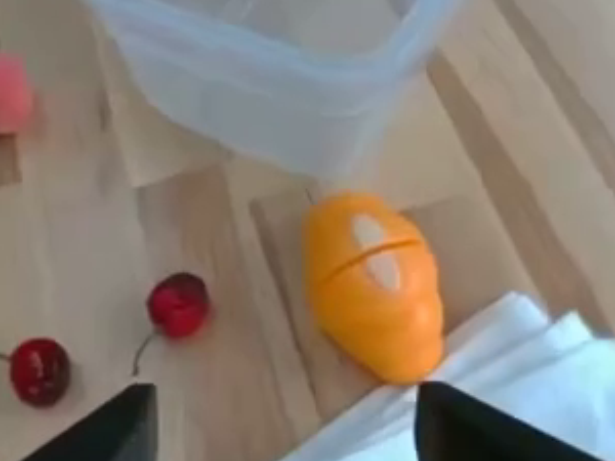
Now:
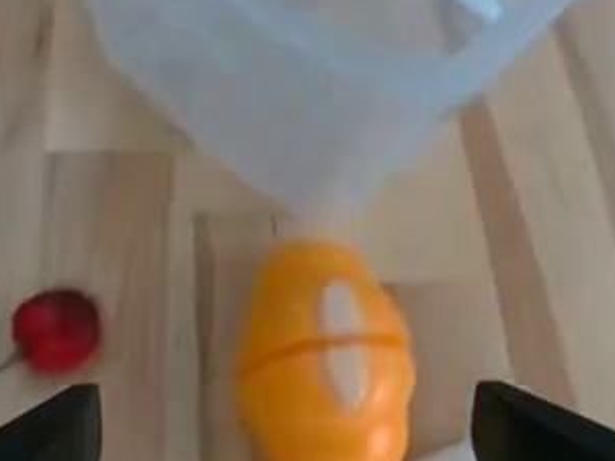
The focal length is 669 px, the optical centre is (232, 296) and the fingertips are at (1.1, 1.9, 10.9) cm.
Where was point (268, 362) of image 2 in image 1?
[326, 284]
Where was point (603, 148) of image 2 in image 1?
[544, 61]
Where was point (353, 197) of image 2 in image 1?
[357, 156]
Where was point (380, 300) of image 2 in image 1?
[396, 220]
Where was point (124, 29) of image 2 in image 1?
[168, 88]
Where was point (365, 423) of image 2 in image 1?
[408, 304]
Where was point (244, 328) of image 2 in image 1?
[305, 269]
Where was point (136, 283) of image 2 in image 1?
[221, 259]
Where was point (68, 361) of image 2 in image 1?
[192, 323]
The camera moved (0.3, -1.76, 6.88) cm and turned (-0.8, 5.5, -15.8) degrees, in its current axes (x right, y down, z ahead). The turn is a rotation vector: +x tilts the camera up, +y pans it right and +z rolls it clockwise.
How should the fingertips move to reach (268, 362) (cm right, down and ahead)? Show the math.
Match in image 1: (326, 284)
Lens distortion: small
With the camera's turn undone = (326, 284) rotated by (0.8, -5.5, 15.8) degrees = (263, 292)
Parallax in y = 292 − 362 = -70 px
Pixels from centre = 292 − 296 = -4 px
Depth = (focal length × move down − pixels from centre × move ahead) ÷ parallax = (669 × (-1.76) − (-4) × 6.88) ÷ (-70) = (-1177.44 − (-27.52)) ÷ (-70) = -1149.92 ÷ (-70) = 16.4 cm
Right of the camera = (x − centre x) × depth ÷ focal length = (268 − 232) × 16.4 ÷ 669 = 0.9 cm
Down from the camera = (y − centre y) × depth ÷ focal length = (362 − 296) × 16.4 ÷ 669 = 1.6 cm
From the fingertips = (right, down, depth) − fingertips = (0.9, 1.6, 16.4) − (1.1, 1.9, 10.9) = (-0.2, -0.3, 5.5) cm
If I closed now, would that point be between the fingertips? no
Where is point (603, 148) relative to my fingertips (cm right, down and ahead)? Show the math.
Match in image 1: (544, 61)
Lens distortion: small
With the camera's turn undone = (544, 61) rotated by (0.8, -5.5, 15.8) degrees = (521, 143)
Parallax in x = 521 − 603 = -82 px
Pixels from centre = 521 − 232 = 289 px
Depth = (focal length × move right − pixels from centre × move ahead) ÷ parallax = (669 × 0.3 − 289 × 6.88) ÷ (-82) = (200.7 − 1988.32) ÷ (-82) = -1787.62 ÷ (-82) = 21.8 cm
Right of the camera = (x − centre x) × depth ÷ focal length = (603 − 232) × 21.8 ÷ 669 = 12.1 cm
Down from the camera = (y − centre y) × depth ÷ focal length = (148 − 296) × 21.8 ÷ 669 = -4.8 cm
From the fingertips = (right, down, depth) − fingertips = (12.1, -4.8, 21.8) − (1.1, 1.9, 10.9) = (11.0, -6.7, 10.9) cm
If I closed now, would that point be between the fingertips? no
